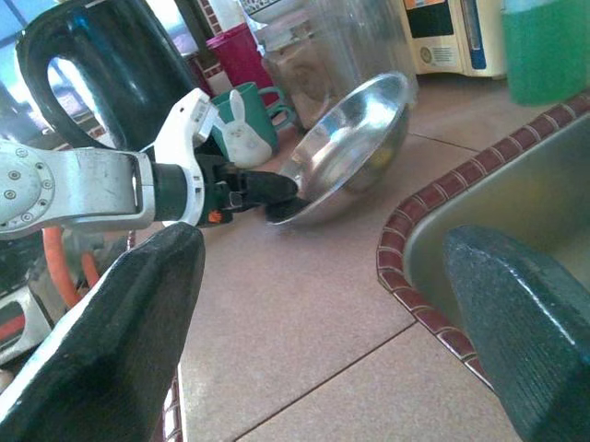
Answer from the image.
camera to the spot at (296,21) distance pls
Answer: The camera is 440 mm from the spot at (296,21).
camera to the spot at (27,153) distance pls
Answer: The camera is 229 mm from the spot at (27,153).
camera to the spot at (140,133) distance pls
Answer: The camera is 506 mm from the spot at (140,133).
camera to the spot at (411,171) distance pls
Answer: The camera is 326 mm from the spot at (411,171).
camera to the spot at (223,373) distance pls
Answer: The camera is 228 mm from the spot at (223,373).
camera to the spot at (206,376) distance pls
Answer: The camera is 233 mm from the spot at (206,376).
